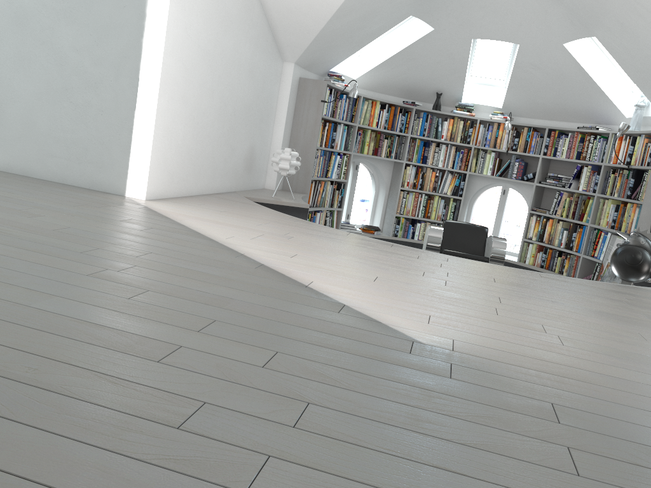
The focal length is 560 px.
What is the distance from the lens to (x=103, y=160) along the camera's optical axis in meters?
4.19

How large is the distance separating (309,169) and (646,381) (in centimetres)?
517

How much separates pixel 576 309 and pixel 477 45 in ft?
62.9

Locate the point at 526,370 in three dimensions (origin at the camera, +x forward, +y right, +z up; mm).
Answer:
(1845, 657, -469)

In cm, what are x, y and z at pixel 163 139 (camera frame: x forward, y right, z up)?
(423, -122, 66)

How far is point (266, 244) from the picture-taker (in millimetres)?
3247

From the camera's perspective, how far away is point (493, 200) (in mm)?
31052

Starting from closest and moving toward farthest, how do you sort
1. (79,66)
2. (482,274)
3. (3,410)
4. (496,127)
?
1. (3,410)
2. (482,274)
3. (79,66)
4. (496,127)

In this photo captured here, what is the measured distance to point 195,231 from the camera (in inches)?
129

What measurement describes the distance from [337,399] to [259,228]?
2441 mm

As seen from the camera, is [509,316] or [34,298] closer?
[34,298]

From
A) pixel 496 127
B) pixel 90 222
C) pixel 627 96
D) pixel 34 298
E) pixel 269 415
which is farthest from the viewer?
pixel 496 127

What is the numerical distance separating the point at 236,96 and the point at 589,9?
3.57m

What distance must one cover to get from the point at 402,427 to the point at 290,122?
5706mm

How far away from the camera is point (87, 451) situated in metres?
1.02

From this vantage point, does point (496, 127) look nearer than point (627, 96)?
No

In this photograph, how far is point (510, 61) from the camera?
24.9ft

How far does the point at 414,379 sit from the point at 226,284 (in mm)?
946

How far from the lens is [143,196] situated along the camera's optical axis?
414 cm

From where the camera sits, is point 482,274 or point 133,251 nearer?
point 133,251

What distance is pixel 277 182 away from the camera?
669 cm

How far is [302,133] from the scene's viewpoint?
6.78 meters

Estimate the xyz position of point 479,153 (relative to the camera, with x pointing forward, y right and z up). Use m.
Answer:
(8.08, 2.21, 1.06)
